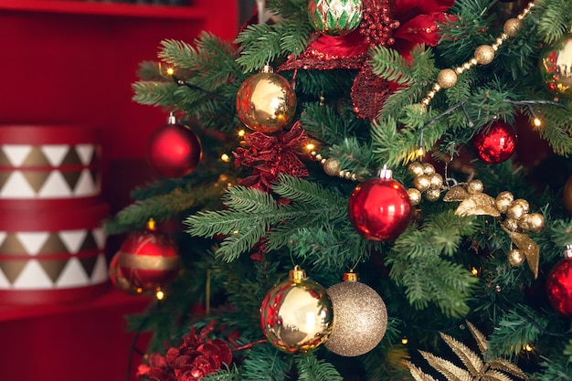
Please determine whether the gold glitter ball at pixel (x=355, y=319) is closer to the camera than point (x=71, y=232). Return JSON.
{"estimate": true}
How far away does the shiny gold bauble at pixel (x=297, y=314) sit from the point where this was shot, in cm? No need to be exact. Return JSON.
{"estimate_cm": 112}
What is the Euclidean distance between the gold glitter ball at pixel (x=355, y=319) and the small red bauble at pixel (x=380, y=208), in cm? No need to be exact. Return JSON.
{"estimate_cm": 16}
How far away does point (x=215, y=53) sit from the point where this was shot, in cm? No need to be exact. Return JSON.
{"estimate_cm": 132}
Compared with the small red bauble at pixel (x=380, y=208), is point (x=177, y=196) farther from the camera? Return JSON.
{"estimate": true}
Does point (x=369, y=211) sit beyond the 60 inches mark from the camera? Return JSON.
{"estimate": false}
